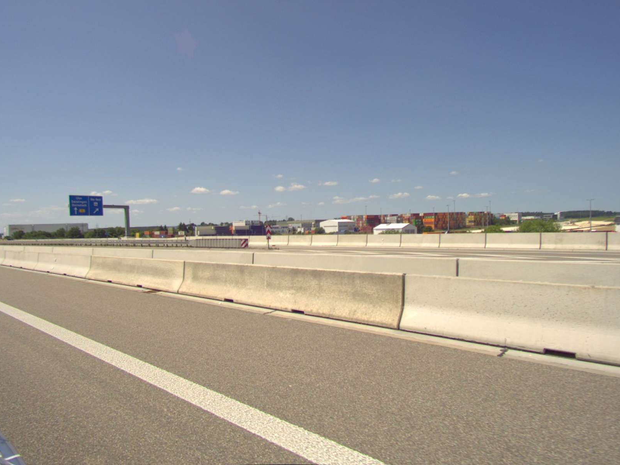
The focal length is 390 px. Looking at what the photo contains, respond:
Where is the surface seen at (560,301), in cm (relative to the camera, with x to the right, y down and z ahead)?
(299, 81, 482)

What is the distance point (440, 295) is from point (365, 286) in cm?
121

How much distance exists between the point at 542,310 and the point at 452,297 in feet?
3.54

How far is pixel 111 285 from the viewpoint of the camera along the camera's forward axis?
11.7m

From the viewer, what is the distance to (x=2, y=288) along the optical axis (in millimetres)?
11386

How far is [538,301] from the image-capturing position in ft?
16.3

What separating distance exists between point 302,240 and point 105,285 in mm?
30931

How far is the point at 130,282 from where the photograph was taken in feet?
36.7

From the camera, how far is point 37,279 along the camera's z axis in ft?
45.2

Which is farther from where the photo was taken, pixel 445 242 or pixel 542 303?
pixel 445 242

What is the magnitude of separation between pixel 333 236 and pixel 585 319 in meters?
34.9

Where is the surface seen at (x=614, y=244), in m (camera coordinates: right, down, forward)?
(18.38, 0.70, 24.51)

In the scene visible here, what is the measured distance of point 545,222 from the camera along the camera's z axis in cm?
6600

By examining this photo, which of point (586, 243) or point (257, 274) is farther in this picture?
point (586, 243)

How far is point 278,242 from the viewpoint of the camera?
147 ft

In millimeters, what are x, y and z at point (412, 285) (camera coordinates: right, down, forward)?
(1541, 775, 5921)

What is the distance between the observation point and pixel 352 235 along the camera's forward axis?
39.7 m

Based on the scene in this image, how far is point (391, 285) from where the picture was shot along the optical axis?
6132 mm

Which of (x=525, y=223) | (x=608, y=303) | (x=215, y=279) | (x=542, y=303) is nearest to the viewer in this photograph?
(x=608, y=303)

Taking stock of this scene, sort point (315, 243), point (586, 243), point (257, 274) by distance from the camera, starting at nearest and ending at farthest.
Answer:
point (257, 274), point (586, 243), point (315, 243)

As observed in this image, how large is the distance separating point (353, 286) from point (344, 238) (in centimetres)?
3207

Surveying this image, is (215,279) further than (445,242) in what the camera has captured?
No

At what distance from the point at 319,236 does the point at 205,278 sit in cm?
3170
